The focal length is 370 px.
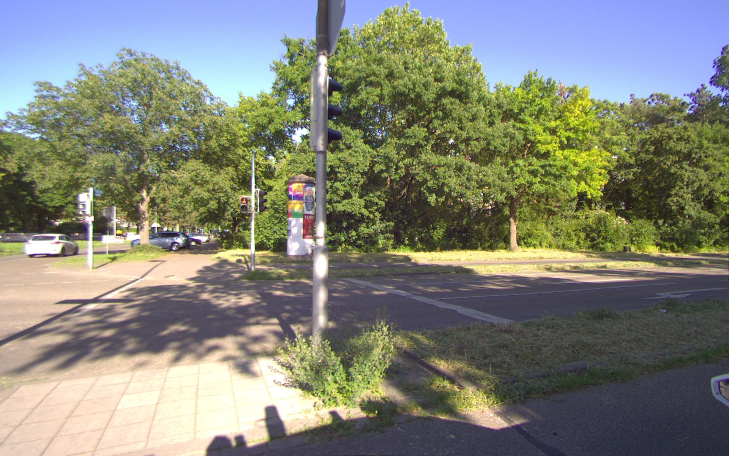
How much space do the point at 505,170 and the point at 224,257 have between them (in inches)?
658

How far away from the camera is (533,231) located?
113ft

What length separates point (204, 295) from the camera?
9.06m

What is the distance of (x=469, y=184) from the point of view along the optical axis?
68.6 ft

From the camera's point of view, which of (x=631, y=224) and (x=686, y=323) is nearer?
(x=686, y=323)

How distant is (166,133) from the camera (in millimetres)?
19906

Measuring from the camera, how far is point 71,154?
17836 mm

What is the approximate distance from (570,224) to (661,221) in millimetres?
8786

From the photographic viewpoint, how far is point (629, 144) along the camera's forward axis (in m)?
42.4

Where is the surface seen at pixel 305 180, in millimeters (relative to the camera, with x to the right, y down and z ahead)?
(-3152, -2444, 18935)

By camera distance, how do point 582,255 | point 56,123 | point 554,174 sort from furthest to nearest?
1. point 582,255
2. point 554,174
3. point 56,123

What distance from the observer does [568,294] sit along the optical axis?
31.4 feet

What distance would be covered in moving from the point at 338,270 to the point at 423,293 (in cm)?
578

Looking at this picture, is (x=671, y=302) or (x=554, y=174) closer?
(x=671, y=302)

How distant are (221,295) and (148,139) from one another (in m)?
14.9

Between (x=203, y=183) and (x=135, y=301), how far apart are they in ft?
43.1

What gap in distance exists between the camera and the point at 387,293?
962 cm

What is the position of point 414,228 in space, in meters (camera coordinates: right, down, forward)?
(3.33, -0.11, 26.31)

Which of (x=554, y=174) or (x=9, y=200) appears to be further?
(x=9, y=200)

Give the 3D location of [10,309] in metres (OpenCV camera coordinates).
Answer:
(-6.75, 1.42, 7.06)

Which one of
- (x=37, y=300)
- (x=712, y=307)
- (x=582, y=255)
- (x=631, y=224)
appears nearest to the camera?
(x=712, y=307)

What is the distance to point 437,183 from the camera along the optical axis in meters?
21.1

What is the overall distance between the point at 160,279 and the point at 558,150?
23847 millimetres
